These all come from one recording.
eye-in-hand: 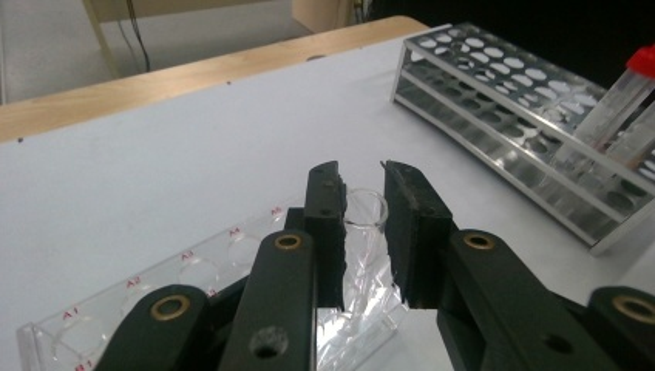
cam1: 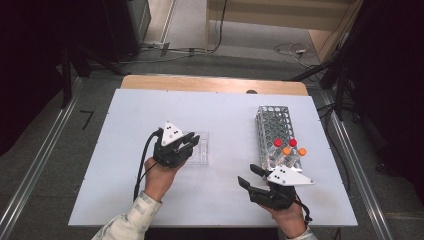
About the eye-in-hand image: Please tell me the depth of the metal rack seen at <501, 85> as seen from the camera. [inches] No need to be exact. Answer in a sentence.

Along the camera's viewing axis, the metal rack seen at <501, 85> is 11 inches out.

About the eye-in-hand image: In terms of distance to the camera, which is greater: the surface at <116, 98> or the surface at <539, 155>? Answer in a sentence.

For the surface at <116, 98> versus the surface at <539, 155>, the deeper object is the surface at <116, 98>.

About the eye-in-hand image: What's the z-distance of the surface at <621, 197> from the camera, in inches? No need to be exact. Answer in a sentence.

The surface at <621, 197> lies at roughly 9 inches from the camera.

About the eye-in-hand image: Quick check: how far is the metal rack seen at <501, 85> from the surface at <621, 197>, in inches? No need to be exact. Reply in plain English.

Straight-line distance, the metal rack seen at <501, 85> to the surface at <621, 197>: 5 inches.

